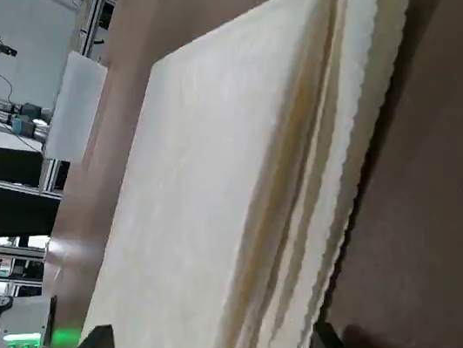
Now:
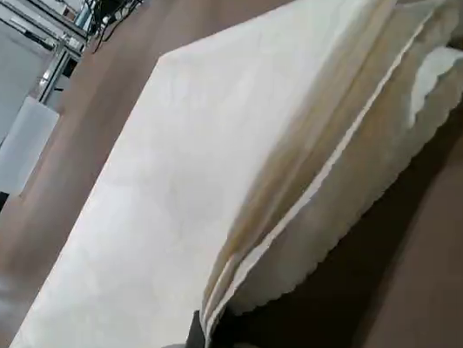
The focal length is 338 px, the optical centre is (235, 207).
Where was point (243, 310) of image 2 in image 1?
out of view
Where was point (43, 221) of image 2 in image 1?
[116, 195]
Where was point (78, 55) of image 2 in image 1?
out of view
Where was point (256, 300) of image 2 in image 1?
out of view
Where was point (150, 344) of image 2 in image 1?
out of view
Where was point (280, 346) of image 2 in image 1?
out of view
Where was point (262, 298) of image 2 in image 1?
out of view
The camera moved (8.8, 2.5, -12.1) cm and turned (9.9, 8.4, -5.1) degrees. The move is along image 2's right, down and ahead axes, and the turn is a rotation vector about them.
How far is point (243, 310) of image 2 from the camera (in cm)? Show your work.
Match in image 1: out of view, so can't triangulate
Depth by eye ≈ 15.4 cm
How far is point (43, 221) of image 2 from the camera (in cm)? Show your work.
Match in image 1: (116, 195)
Lens distortion: small
Without the rotation = (116, 195) rotated by (-9.9, -8.4, 5.1) degrees = (55, 241)
Shift in y = 241 - 221 = 20 px
Pixels from centre = 241 - 207 = 34 px
Depth = (focal length · move down - pixels from centre · move ahead) / shift = (338 · 2.5 - 34 · (-12.1)) / 20 = (845 - (-411.4)) / 20 = 1256.4 / 20 = 62.8 cm
